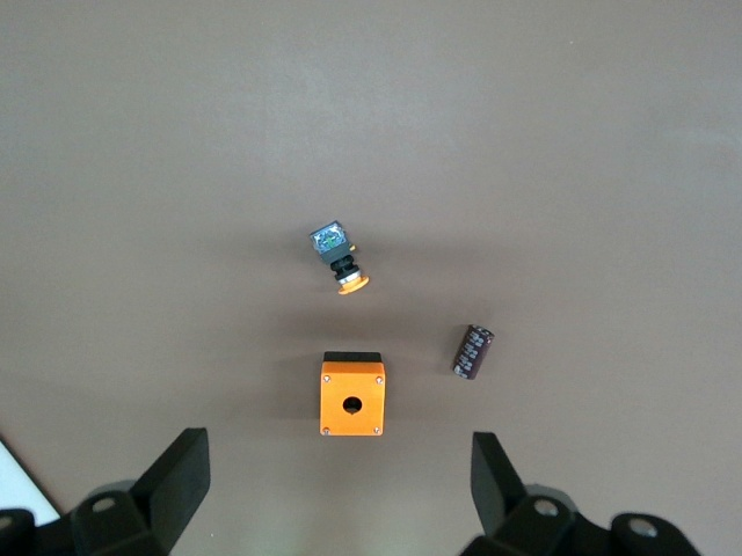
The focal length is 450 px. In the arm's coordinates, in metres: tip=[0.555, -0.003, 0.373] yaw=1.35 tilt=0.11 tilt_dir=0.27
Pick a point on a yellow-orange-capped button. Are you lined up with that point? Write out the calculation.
Yellow-orange-capped button: pixel (337, 258)
Spot straight below the gripper: (345, 268)
Gap right in the picture: about -0.008 m
Gap up in the picture: about 0.012 m
Picture right, in the arm's axes = (cos(yaw), sin(yaw)) = (cos(1.35), sin(1.35)) = (0.219, 0.976)
Picture up, in the arm's axes = (-sin(yaw), cos(yaw)) = (-0.976, 0.219)
Move = gap right * picture right + gap up * picture up = -0.008 * (0.219, 0.976) + 0.012 * (-0.976, 0.219) = (-0.013, -0.005) m
Target = tip + move = (0.555, -0.003) + (-0.013, -0.005) = (0.542, -0.008) m
Distance to move = sqrt((-0.013)^2 + (-0.005)^2) = 0.014 m
Lined up (within 0.02 m)? 0.014 < 0.02, so yes
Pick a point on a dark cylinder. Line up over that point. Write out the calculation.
Dark cylinder: pixel (472, 350)
Spot straight below the gripper: (345, 268)
Gap right in the picture: about 0.150 m
Gap up in the picture: about -0.106 m
Picture right, in the arm's axes = (cos(yaw), sin(yaw)) = (cos(1.35), sin(1.35)) = (0.219, 0.976)
Picture up, in the arm's axes = (-sin(yaw), cos(yaw)) = (-0.976, 0.219)
Move = gap right * picture right + gap up * picture up = 0.150 * (0.219, 0.976) + (-0.106) * (-0.976, 0.219) = (0.136, 0.123) m
Target = tip + move = (0.555, -0.003) + (0.136, 0.123) = (0.691, 0.120) m
Distance to move = sqrt(0.136^2 + 0.123^2) = 0.183 m
Already lined up (within 0.02 m)? 0.183 >= 0.02, so no
